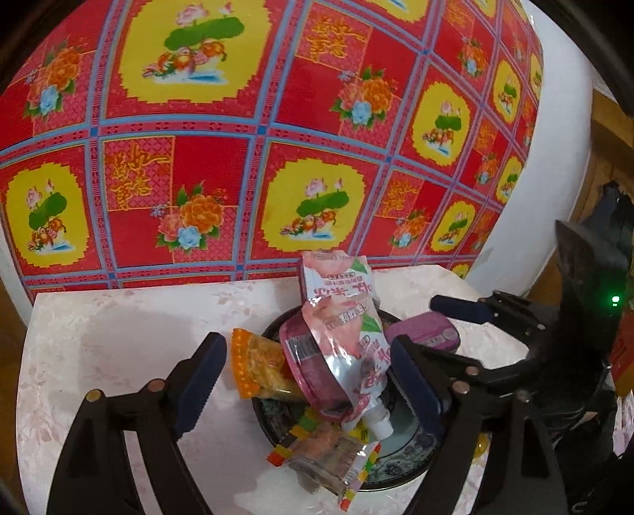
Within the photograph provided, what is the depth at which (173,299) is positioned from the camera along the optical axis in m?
0.206

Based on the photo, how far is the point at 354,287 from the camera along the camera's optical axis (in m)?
0.208

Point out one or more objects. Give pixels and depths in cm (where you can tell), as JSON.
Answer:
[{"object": "glossy pink-white spouted pouch", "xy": [352, 349], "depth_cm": 12.5}, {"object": "pale desk", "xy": [98, 336]}]

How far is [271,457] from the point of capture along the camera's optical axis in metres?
0.102

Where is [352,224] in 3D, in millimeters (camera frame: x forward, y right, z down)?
(288, 56, -56)

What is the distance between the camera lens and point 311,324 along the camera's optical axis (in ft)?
0.391

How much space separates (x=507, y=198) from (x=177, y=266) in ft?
2.121

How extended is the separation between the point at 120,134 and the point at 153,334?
16.8 centimetres

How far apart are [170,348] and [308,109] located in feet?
0.763

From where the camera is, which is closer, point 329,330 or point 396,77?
point 329,330

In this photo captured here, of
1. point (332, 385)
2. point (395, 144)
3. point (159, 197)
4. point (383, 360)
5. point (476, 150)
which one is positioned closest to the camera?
point (332, 385)

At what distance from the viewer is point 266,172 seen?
207mm

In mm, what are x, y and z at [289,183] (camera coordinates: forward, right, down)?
(223, -16, -83)

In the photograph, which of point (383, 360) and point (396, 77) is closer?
point (383, 360)

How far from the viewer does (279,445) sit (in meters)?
0.109

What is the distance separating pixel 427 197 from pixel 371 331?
0.254m

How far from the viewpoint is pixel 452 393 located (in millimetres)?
67

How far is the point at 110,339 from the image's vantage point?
5.82 inches
